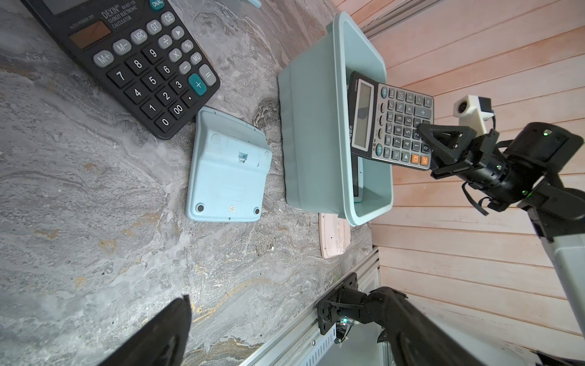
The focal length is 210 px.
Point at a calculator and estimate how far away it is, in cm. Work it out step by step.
Pixel: (388, 111)
Endpoints: (382, 161), (396, 86)
Size in pixels = sqrt((396 - 382)^2 + (161 - 86)^2) = 76 px
Actual size: about 13.3 cm
Depth = focal length * actual size / size in pixels = 210 * 13.3 / 76 = 36.8 cm
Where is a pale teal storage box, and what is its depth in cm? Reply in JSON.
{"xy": [313, 79], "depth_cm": 31.6}
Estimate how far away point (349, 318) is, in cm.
53.8
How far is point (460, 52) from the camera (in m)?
0.58
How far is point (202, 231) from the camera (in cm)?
27.2
